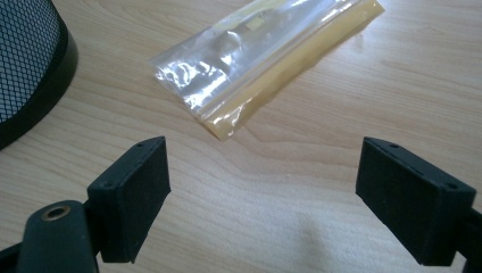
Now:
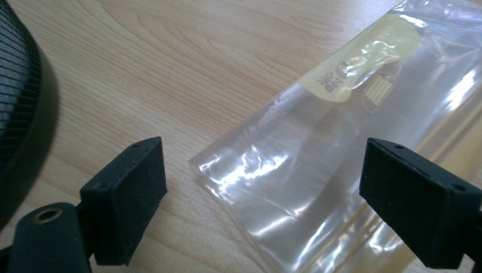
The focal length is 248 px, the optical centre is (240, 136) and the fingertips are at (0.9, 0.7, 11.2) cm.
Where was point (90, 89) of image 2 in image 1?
[95, 46]
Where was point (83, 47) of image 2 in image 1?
[89, 26]
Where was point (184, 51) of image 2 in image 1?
[150, 22]
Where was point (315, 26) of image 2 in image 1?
out of view
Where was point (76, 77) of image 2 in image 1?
[87, 41]
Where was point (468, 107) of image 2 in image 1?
[312, 27]
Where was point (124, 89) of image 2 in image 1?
[115, 44]
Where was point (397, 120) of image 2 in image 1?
[265, 36]
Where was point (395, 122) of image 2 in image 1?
[264, 37]
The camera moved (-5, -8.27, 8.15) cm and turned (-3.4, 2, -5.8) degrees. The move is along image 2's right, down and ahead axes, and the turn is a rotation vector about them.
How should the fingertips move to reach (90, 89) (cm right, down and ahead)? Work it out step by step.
Match in image 1: (95, 46)
Lens distortion: small
Without the rotation = (95, 46) rotated by (3.4, -2, 5.8) degrees = (90, 11)
Parallax in y = 11 - 89 = -78 px
Pixels from centre = 11 - 136 = -125 px
Depth = (focal length · move down - pixels from centre · move ahead) / parallax = (248 · (-8.27) - (-125) · 8.15) / (-78) = (-2050.96 - (-1018.75)) / (-78) = -1032.21 / (-78) = 13.2 cm
Right of the camera = (x - centre x) · depth / focal length = (90 - 240) · 13.2 / 248 = -8.0 cm
Down from the camera = (y - centre y) · depth / focal length = (89 - 136) · 13.2 / 248 = -2.5 cm
From the fingertips = (right, down, depth) - fingertips = (-8.0, -2.5, 13.2) - (0.9, 0.7, 11.2) = (-8.9, -3.2, 2.0) cm
Would closing now pinch that exact spot? no
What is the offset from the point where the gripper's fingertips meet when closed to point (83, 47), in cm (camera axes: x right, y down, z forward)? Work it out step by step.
Match in image 1: (89, 26)
Lens distortion: small
Without the rotation = (89, 26) rotated by (3.4, -2, 5.8) degrees = (85, -11)
Parallax in y = -11 - 47 = -58 px
Pixels from centre = -11 - 136 = -147 px
Depth = (focal length · move down - pixels from centre · move ahead) / parallax = (248 · (-8.27) - (-147) · 8.15) / (-58) = (-2050.96 - (-1198.05)) / (-58) = -852.91 / (-58) = 14.7 cm
Right of the camera = (x - centre x) · depth / focal length = (83 - 240) · 14.7 / 248 = -9.3 cm
Down from the camera = (y - centre y) · depth / focal length = (47 - 136) · 14.7 / 248 = -5.3 cm
From the fingertips = (right, down, depth) - fingertips = (-9.3, -5.3, 14.7) - (0.9, 0.7, 11.2) = (-10.2, -6.0, 3.5) cm
Would closing now pinch that exact spot? no
